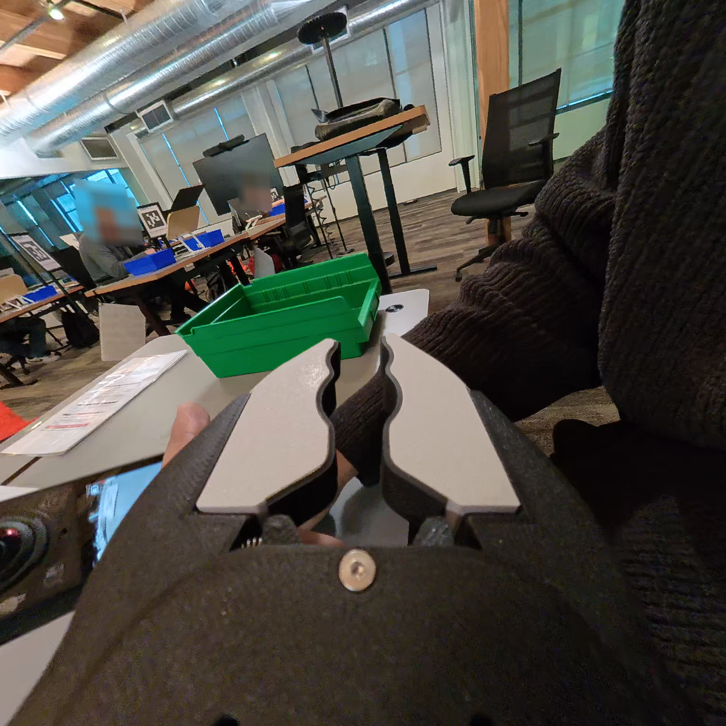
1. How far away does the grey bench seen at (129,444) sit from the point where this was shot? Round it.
0.4 m.
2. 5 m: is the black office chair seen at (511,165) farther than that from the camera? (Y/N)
N.
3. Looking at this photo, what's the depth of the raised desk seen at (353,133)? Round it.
Estimated at 1.4 m.
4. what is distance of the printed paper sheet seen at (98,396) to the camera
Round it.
Somewhere near 0.6 m.
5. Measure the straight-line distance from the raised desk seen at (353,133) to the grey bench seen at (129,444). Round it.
My estimate is 1.5 m.
